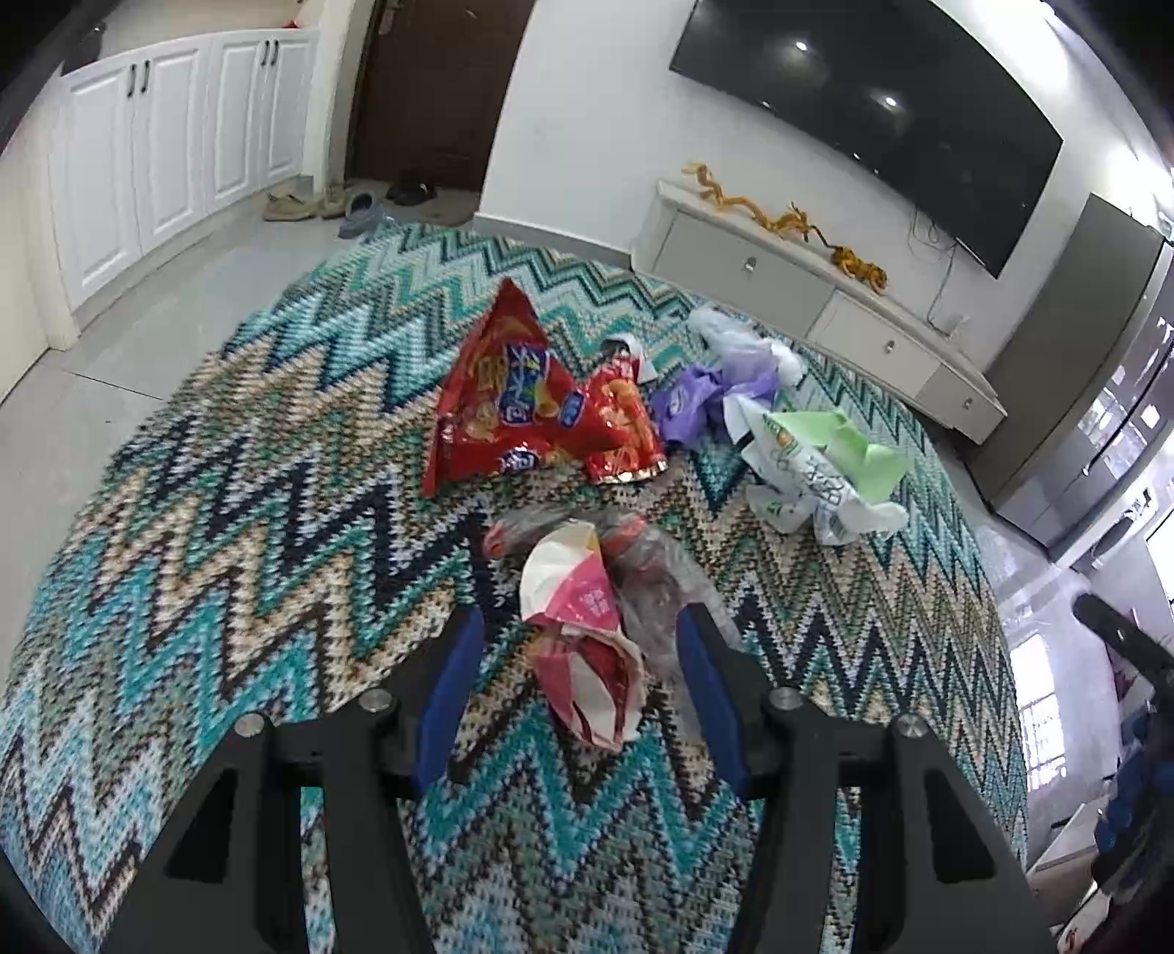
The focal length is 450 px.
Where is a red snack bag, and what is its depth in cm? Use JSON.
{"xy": [511, 409], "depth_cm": 18.2}
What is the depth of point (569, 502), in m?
0.194
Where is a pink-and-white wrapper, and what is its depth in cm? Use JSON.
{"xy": [588, 671], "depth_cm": 12.0}
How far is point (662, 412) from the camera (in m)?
0.225
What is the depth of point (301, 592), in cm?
13.5
